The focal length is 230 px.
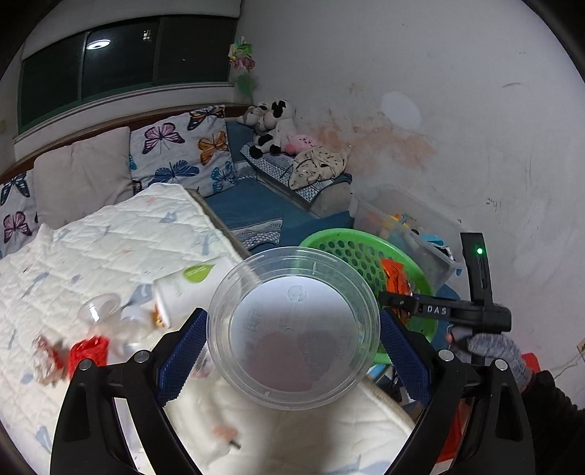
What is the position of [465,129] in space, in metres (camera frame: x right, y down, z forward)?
(0.650, -0.447, 0.563)

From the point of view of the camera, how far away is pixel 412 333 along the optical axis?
0.085 m

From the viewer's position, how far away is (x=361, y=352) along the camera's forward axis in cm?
10.5

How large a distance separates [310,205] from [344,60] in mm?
800

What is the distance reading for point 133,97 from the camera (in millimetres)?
1112

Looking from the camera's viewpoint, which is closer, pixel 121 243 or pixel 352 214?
pixel 121 243

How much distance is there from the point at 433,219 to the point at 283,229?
2.134 feet

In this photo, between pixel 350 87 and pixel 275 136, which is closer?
pixel 350 87

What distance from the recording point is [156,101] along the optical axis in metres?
1.269

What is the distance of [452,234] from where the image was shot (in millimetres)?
749

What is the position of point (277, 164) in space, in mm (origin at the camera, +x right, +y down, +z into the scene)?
(-77, -458, 1165)

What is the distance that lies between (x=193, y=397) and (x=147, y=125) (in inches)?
45.79

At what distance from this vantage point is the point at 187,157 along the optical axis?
0.976 metres

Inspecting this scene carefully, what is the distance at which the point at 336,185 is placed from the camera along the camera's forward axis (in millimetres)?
1014

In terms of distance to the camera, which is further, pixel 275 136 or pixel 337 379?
pixel 275 136

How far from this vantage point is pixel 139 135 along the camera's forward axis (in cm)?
79.9

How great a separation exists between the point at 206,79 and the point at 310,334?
2.204 meters

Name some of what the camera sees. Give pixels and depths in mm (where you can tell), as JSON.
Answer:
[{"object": "white quilted bed", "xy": [110, 240], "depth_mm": 327}, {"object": "clear round plastic container", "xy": [293, 329]}, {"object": "clear plastic cup", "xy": [102, 311]}, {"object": "white paper cup", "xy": [190, 285], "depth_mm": 201}, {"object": "basket", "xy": [351, 248], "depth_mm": 453}]
